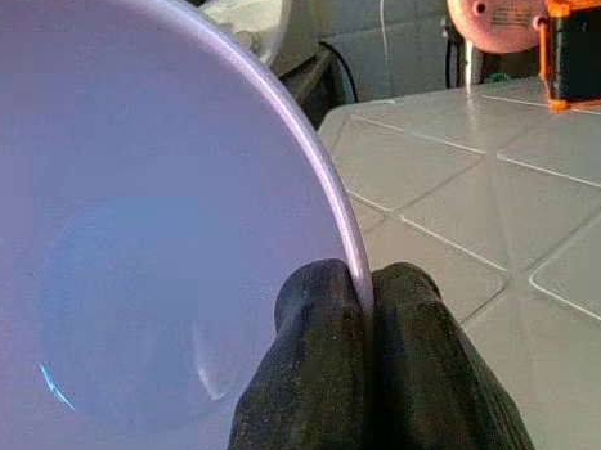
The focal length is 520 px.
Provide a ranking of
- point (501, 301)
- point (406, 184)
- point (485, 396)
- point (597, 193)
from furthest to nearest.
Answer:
point (406, 184), point (597, 193), point (501, 301), point (485, 396)

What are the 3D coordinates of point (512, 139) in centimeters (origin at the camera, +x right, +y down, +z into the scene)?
(17.4, -7.0, 42.4)

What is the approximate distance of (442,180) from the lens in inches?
15.31

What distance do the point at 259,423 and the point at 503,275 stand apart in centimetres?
23.6

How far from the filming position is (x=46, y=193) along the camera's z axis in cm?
13.8

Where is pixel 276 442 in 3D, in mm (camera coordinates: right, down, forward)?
(-3, 24, 56)

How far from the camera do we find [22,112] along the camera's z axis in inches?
4.90

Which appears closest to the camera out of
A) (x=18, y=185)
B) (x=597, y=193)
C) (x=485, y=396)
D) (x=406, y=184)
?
(x=485, y=396)

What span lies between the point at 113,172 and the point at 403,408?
0.098 m

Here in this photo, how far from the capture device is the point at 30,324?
0.147 meters

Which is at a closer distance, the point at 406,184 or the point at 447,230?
the point at 447,230

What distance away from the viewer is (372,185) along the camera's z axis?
412mm

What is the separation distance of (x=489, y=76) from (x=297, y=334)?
59.4 cm

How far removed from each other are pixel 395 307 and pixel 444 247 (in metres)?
0.241

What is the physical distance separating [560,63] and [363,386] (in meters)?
0.464

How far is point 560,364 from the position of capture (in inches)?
8.12

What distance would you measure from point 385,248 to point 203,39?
24.9 centimetres

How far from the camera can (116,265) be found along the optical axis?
0.141 m

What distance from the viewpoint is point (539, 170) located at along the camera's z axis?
1.207 ft

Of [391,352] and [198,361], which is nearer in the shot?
[391,352]

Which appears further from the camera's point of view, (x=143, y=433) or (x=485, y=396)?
(x=143, y=433)

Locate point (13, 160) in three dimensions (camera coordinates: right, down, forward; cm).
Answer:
(-7.1, -1.6, 13.3)

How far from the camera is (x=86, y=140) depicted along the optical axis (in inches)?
5.06
